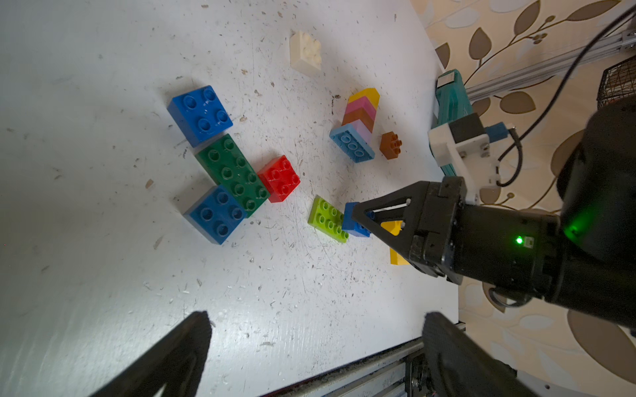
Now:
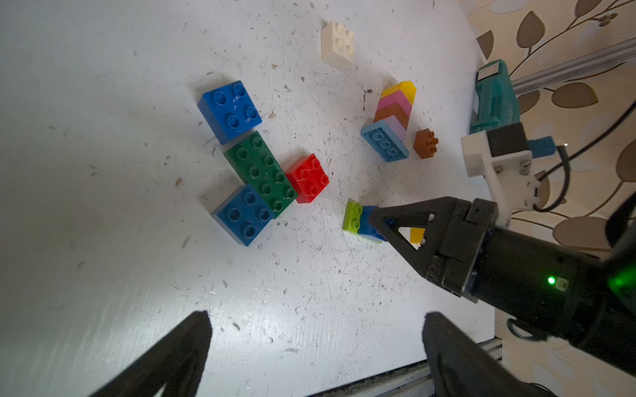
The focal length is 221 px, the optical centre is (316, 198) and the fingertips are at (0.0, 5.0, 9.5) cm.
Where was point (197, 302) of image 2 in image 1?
[171, 301]
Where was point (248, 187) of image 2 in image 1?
[221, 188]
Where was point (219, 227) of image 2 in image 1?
[191, 227]
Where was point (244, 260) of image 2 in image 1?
[218, 258]
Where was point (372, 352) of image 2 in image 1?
[346, 341]
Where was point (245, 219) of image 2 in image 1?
[219, 218]
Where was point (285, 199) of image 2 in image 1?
[257, 198]
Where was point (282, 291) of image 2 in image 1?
[257, 287]
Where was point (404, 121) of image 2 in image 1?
[370, 124]
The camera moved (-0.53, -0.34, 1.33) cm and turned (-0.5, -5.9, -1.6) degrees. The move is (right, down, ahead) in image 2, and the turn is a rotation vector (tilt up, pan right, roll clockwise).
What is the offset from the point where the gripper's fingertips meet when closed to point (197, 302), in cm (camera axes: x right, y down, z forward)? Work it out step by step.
Same point in image 1: (171, 301)
Lens distortion: small
Without the rotation = (171, 301) rotated by (0.5, 5.9, 1.6) degrees = (200, 289)
Parallax in y = 289 - 302 = -13 px
Pixels from centre = 289 - 198 = 91 px
Depth = (focal length * move down - pixels from centre * move ahead) / parallax = (221 * (-0.34) - 91 * 1.33) / (-13) = (-75.14 - 121.03) / (-13) = -196.17 / (-13) = 15.1 cm
Right of the camera ≈ -8.2 cm
Down from the camera ≈ 6.6 cm
From the fingertips = (right, down, depth) - fingertips = (-8.2, 6.6, 15.1) - (0.0, 5.0, 9.5) = (-8.2, 1.6, 5.6) cm
If I closed now, would that point be between the fingertips? no
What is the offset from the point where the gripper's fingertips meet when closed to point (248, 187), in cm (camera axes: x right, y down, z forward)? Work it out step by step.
Same point in image 1: (221, 188)
Lens distortion: small
Without the rotation = (221, 188) rotated by (0.5, 5.9, 1.6) degrees = (247, 184)
Parallax in y = 184 - 187 = -3 px, too small to triangulate
Depth by eye ≈ 16.3 cm
Right of the camera = (x - centre x) * depth / focal length = (248 - 316) * 16.3 / 221 = -5.0 cm
Down from the camera = (y - centre y) * depth / focal length = (187 - 198) * 16.3 / 221 = -0.8 cm
From the fingertips = (right, down, depth) - fingertips = (-5.0, -0.8, 16.3) - (0.0, 5.0, 9.5) = (-5.0, -5.8, 6.8) cm
If I closed now, would that point be between the fingertips? no
